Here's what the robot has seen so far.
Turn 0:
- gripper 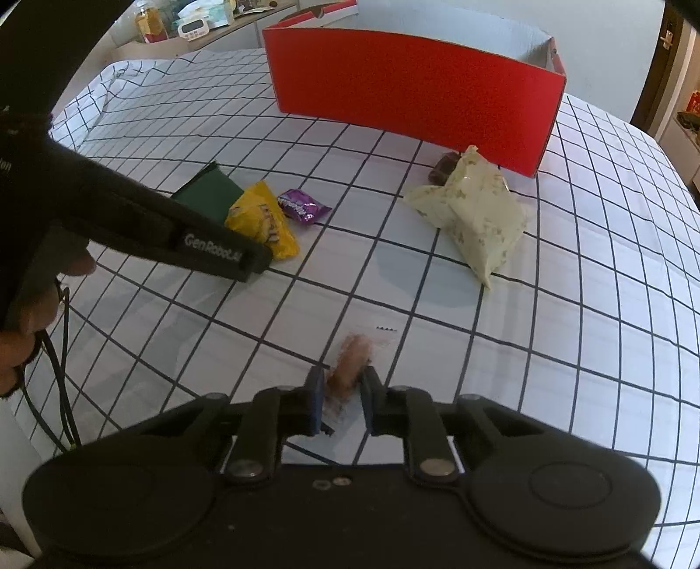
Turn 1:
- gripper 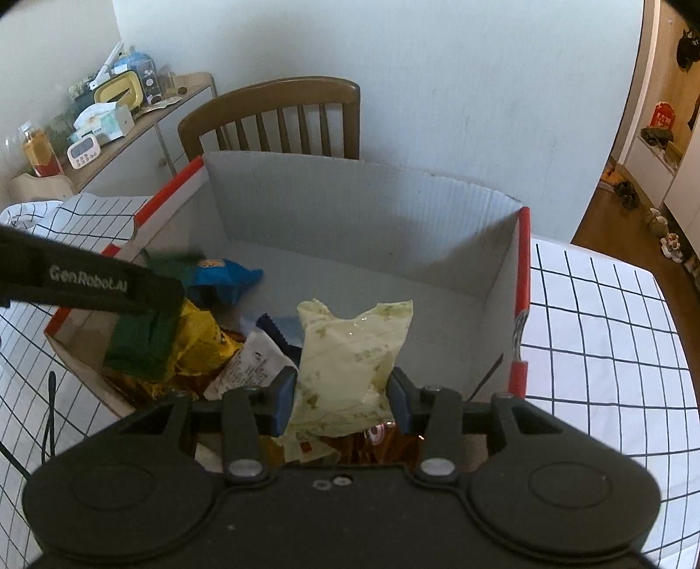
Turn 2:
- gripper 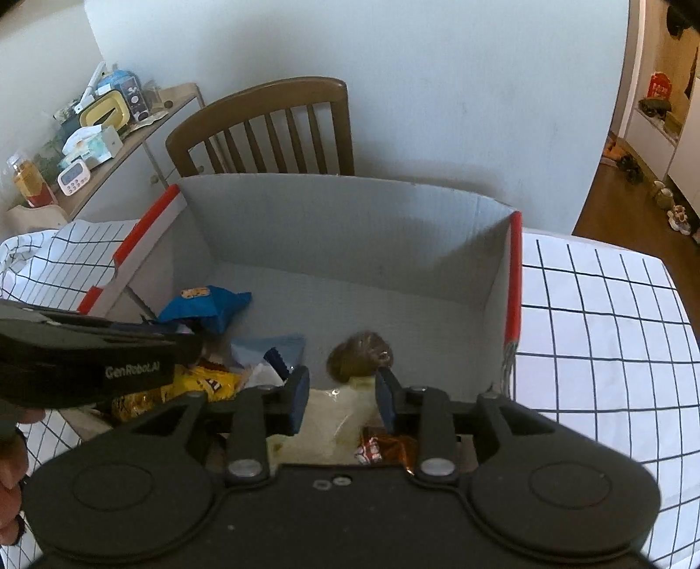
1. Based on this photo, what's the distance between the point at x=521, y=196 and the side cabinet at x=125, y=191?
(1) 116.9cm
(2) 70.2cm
1
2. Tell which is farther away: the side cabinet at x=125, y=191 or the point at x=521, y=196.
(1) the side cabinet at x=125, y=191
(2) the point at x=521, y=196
2
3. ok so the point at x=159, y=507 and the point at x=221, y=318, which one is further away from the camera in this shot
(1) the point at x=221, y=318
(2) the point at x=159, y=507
1
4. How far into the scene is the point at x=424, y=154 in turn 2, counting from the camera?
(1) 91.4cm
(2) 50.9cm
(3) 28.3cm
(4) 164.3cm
1
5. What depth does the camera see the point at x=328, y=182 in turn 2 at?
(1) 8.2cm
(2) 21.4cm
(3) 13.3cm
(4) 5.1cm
2
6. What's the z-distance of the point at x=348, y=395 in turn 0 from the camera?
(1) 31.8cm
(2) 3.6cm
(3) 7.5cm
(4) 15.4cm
4
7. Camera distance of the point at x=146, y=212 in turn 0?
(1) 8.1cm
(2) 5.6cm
1
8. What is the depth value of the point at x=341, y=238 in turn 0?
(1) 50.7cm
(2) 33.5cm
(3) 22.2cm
3
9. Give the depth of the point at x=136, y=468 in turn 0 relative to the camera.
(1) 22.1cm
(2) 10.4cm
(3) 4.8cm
3
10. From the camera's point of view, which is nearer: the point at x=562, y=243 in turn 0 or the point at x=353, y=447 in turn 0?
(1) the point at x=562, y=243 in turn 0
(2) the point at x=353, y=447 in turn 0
2
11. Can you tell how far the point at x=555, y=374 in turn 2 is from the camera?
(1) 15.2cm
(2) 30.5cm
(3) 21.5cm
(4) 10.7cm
3
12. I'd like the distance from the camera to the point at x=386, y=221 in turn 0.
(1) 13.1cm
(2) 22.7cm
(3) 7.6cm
2
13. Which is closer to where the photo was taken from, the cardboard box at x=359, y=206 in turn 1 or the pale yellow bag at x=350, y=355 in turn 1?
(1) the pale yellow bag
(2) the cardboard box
1
